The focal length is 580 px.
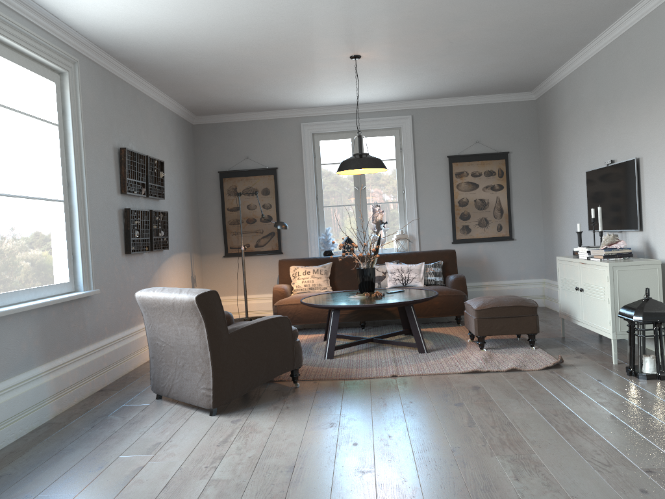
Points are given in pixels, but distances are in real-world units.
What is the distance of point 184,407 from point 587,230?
4.37 m

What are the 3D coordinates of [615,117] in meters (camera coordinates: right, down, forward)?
(2.53, -1.14, 5.15)

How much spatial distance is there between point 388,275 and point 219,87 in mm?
2804

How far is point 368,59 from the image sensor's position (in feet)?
18.1

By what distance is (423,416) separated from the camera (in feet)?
11.0

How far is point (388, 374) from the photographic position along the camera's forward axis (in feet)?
14.2

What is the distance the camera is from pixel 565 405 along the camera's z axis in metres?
3.40

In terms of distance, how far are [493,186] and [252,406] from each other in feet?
15.7

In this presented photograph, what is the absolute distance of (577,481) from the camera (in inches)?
94.7

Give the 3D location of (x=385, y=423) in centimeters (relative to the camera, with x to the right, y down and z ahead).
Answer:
(30, 101, 327)

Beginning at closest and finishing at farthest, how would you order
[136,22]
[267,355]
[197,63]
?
[267,355] → [136,22] → [197,63]

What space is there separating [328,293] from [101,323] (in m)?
2.23

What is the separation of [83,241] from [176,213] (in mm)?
2356

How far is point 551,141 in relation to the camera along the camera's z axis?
691cm

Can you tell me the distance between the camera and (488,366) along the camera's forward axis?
171 inches

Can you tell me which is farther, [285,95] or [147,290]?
[285,95]

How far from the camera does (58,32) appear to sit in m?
4.19

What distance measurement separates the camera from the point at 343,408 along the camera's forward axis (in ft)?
11.9

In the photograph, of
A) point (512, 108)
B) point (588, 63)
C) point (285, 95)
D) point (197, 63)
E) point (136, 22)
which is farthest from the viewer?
point (512, 108)

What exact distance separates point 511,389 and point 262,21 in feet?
10.5

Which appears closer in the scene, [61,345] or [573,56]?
[61,345]

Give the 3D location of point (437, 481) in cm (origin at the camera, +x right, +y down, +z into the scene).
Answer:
(45, 102, 249)

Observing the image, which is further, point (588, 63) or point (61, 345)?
point (588, 63)
